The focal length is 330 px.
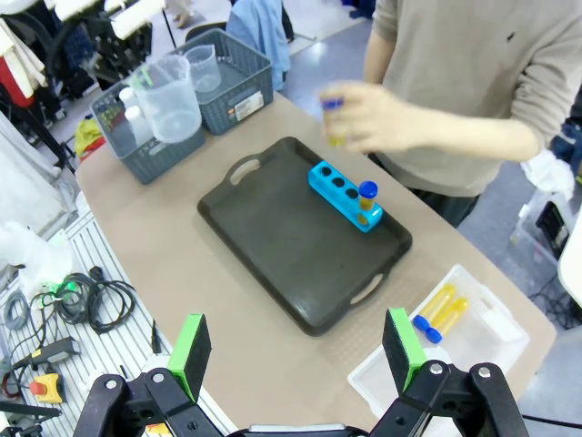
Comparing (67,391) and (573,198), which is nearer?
(67,391)

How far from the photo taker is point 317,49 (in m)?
2.442

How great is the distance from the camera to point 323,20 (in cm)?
267.8

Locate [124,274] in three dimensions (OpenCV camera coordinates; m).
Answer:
(-0.462, 0.138, 0.827)

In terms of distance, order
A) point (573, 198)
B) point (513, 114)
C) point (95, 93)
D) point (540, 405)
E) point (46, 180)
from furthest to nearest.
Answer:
point (95, 93) > point (46, 180) > point (573, 198) > point (540, 405) > point (513, 114)

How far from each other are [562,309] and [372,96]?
1.806 m

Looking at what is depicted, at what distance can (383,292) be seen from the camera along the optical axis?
616 millimetres

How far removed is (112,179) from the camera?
0.803m

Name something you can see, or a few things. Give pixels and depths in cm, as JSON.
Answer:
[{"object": "table", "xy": [145, 223], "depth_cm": 73.1}]

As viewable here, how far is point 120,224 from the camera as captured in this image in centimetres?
73.6

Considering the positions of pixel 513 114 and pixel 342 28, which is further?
pixel 342 28

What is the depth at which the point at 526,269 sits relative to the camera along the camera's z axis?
4.856 feet

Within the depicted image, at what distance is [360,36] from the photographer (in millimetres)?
2517

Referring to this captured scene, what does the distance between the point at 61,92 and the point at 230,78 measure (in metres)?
2.714

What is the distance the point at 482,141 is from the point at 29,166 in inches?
87.68

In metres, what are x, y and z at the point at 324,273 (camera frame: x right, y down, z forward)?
(0.064, 0.096, 0.640)

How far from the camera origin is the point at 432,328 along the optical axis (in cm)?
53.7

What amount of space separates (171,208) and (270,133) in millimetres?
310
